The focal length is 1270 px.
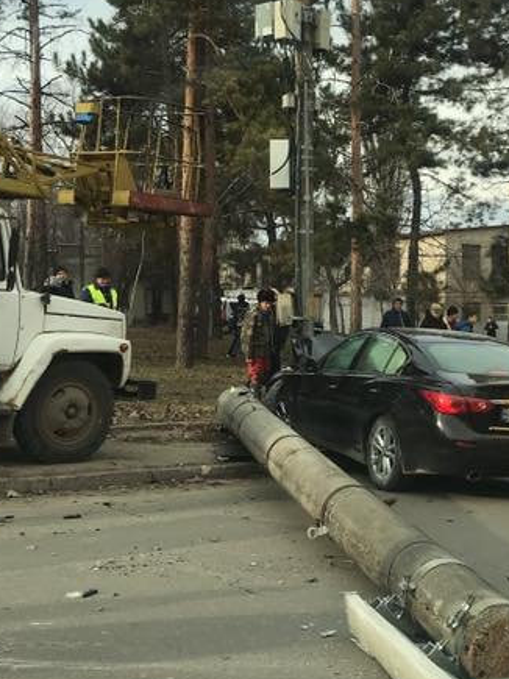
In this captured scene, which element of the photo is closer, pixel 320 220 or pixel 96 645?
pixel 96 645

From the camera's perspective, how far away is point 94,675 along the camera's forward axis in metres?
5.45

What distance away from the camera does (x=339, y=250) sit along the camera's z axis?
114ft

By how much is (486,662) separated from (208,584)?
285 centimetres

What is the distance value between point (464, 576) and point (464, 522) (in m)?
4.28

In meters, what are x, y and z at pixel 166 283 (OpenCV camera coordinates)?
(-3.97, -2.57, 57.88)

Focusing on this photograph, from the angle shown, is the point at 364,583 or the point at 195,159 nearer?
the point at 364,583

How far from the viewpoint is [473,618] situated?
4.75 meters

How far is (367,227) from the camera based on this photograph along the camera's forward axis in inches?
1333

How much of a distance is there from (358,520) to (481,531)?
2291mm

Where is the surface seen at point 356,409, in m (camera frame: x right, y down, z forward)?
(0.94, 0.64, 11.58)

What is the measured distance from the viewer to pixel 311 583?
735cm

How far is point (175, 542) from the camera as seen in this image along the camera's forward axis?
8.59 meters

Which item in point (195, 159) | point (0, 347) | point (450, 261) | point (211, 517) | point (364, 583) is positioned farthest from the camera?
point (450, 261)

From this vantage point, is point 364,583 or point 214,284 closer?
point 364,583

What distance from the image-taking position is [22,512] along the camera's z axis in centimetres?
987

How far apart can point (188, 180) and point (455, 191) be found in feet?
48.1

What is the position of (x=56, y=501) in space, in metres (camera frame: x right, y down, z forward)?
(-1.57, 1.30, 10.41)

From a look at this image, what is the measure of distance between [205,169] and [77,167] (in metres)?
12.6

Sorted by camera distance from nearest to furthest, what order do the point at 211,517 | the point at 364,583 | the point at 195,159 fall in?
the point at 364,583 < the point at 211,517 < the point at 195,159

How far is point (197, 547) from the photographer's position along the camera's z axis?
8420mm

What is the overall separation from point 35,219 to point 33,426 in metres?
11.7

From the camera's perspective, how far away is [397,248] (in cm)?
3824
